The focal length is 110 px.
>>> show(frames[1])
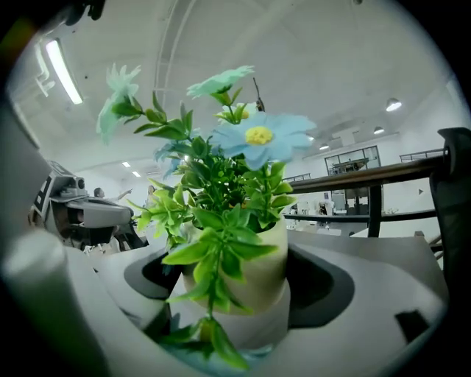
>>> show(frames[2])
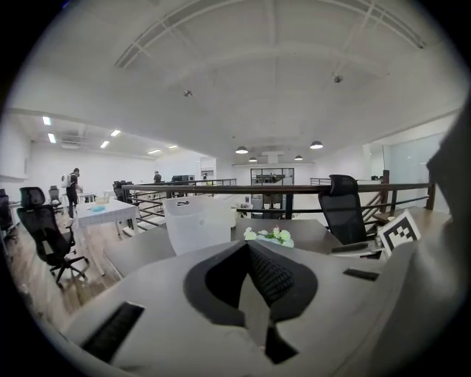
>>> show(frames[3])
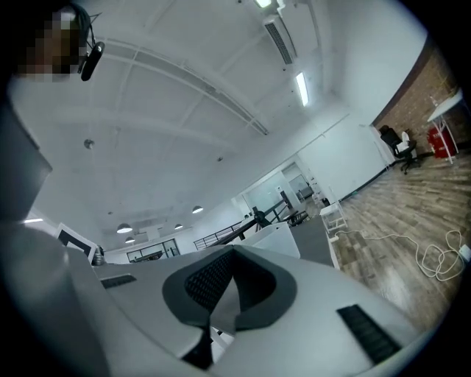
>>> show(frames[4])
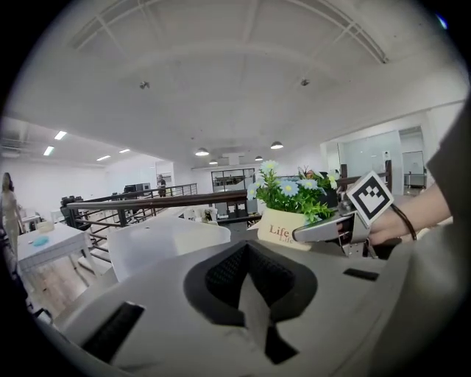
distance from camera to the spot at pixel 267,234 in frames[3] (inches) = 30.1
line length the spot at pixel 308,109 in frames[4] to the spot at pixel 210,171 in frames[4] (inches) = 250.2
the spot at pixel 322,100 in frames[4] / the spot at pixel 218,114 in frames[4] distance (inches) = 134.7
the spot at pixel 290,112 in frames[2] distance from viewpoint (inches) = 131.7
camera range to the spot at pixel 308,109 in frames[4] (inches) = 128.1
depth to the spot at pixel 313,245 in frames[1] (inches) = 14.5
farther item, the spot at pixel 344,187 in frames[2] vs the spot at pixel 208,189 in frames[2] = spot at pixel 208,189 in frames[2]
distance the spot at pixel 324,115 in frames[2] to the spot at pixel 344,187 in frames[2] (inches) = 161.1
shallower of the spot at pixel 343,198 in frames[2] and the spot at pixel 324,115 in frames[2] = spot at pixel 343,198 in frames[2]
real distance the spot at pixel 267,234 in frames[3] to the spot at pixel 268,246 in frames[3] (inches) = 9.9
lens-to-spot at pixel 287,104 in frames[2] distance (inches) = 117.5
